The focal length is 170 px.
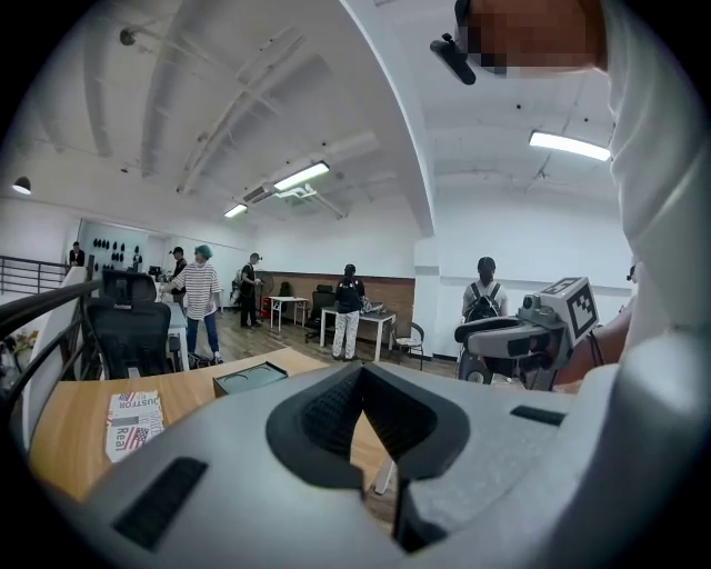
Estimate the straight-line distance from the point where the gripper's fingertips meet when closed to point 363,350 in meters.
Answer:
3.077

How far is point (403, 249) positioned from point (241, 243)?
540.6cm

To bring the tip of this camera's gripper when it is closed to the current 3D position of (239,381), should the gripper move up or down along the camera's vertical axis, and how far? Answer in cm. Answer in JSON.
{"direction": "down", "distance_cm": 29.3}

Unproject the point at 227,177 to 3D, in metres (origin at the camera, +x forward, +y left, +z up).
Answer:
(3.012, 3.060, 2.519)

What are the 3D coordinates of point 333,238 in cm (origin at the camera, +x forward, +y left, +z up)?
(388.0, 52.6, 106.1)

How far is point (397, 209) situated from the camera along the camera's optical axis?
10.547 feet

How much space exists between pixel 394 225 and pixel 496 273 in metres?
2.062

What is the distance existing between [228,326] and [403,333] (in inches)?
153.78

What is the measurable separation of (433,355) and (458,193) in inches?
117.17

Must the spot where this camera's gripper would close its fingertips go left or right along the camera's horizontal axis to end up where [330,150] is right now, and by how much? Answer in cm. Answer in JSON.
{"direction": "left", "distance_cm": 43.3}

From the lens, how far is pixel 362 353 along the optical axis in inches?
109.63

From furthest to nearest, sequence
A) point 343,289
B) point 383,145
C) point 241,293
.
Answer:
1. point 241,293
2. point 343,289
3. point 383,145

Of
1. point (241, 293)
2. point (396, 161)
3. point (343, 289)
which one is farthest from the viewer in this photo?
point (241, 293)

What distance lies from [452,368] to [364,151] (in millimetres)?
3743

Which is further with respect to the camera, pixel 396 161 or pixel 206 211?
pixel 206 211

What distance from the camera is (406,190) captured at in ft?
4.846

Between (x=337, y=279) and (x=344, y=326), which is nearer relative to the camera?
(x=344, y=326)

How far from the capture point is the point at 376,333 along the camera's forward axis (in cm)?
327.9

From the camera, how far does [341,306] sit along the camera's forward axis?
102.16 inches

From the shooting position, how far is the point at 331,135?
2060 millimetres

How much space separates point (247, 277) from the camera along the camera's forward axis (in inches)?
133.11

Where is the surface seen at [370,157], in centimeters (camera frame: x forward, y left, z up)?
(235.5, -23.5, 205.2)

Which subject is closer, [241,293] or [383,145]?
[383,145]

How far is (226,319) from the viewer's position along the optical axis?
3.755 meters

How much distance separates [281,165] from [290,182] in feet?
2.364

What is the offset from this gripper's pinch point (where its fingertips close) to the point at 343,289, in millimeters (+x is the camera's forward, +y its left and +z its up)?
(2470, 197, -47)

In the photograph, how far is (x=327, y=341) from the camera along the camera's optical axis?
324.0cm
